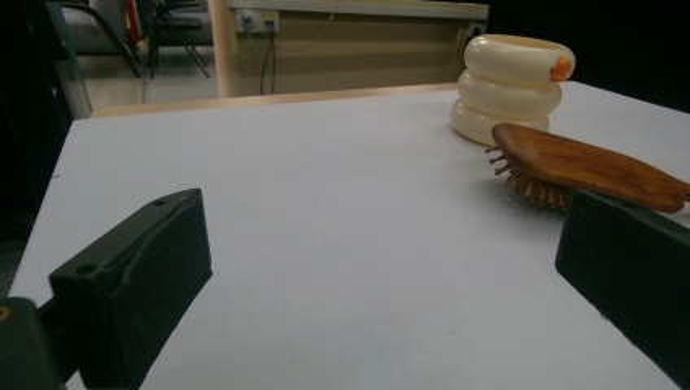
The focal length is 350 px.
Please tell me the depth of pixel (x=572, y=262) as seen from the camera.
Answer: 0.095 metres
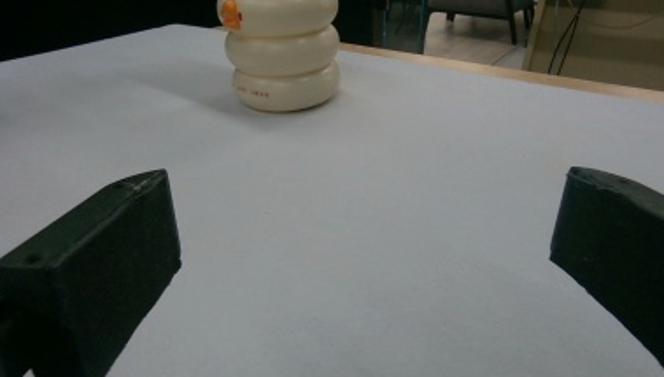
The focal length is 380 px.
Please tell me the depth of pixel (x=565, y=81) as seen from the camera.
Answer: 0.442 metres
